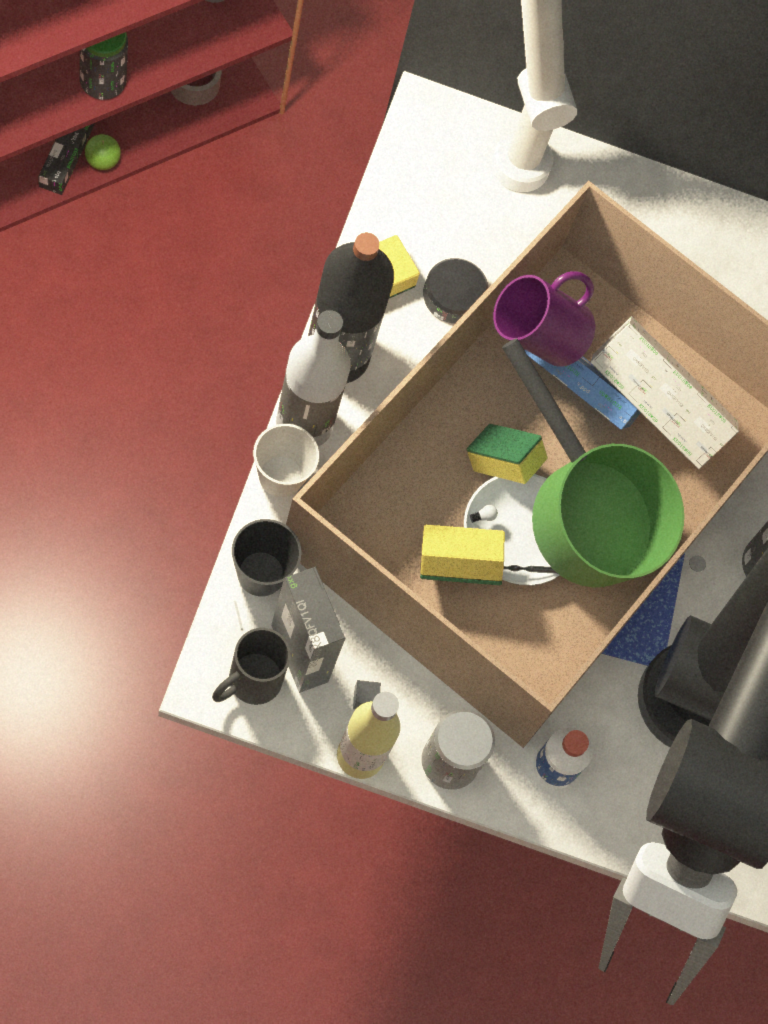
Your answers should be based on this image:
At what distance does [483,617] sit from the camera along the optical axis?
2.73 metres

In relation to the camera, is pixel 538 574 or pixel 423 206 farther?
pixel 423 206

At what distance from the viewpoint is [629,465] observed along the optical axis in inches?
107.57

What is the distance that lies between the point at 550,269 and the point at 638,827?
77.4cm

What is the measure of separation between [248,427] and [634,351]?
1.12 m

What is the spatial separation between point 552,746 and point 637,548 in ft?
1.03

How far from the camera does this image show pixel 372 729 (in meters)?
2.48

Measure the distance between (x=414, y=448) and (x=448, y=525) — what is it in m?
0.11

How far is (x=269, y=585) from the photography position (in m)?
2.63

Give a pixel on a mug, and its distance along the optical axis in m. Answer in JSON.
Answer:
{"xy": [546, 318], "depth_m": 2.647}

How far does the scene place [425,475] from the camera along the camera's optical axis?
2.79 m

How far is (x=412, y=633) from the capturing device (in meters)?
2.64

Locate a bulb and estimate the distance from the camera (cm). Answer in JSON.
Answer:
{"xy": [485, 514], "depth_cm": 273.8}

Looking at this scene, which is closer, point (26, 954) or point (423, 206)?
point (423, 206)

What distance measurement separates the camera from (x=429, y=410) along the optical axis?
282.2 centimetres

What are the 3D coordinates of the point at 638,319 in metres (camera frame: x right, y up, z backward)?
(0.346, 0.262, -2.913)

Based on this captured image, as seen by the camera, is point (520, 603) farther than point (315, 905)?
No

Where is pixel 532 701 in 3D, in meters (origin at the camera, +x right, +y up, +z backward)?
(0.176, -0.225, -2.536)

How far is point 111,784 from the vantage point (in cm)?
345.3
